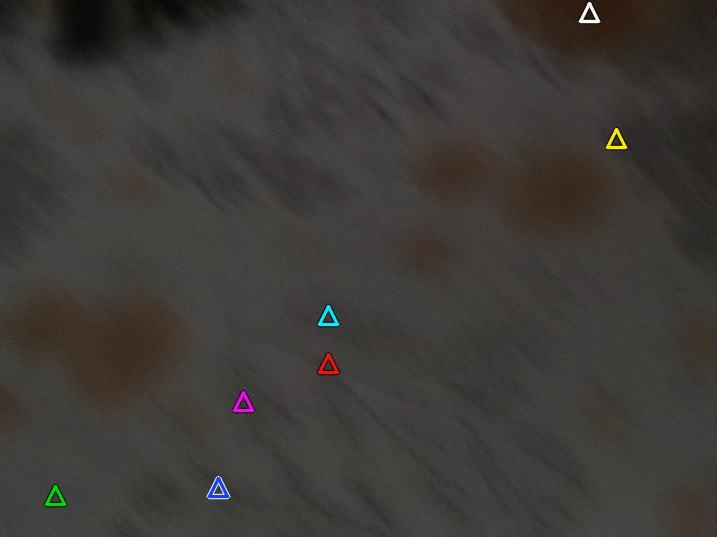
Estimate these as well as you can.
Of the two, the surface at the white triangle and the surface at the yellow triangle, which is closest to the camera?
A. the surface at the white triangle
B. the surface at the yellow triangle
A
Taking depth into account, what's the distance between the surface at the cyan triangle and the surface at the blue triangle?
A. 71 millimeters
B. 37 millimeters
A
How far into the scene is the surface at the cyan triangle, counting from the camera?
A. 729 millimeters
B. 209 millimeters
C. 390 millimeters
C
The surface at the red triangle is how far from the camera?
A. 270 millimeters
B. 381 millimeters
B
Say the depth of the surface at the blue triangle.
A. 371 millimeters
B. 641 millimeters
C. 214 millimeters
A
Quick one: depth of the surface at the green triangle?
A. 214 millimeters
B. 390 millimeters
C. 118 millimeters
B
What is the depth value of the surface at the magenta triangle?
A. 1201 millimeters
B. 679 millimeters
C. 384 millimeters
C
